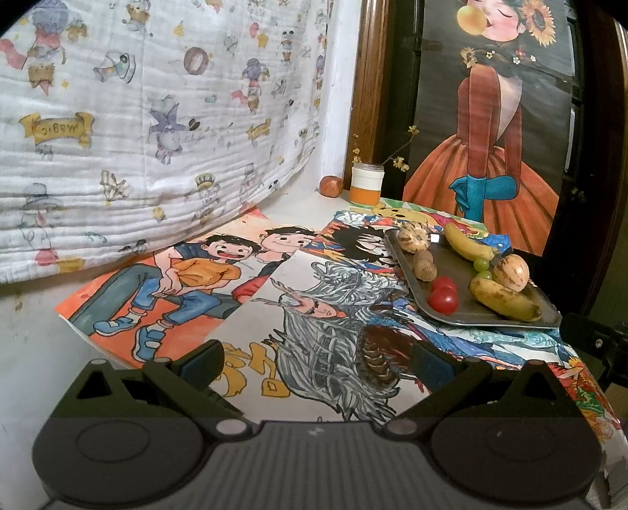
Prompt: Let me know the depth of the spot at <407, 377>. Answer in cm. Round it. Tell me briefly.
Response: Estimated at 18 cm.

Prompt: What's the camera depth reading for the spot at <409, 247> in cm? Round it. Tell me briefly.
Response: I'd estimate 43 cm.

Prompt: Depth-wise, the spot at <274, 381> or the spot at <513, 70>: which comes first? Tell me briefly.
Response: The spot at <274, 381> is in front.

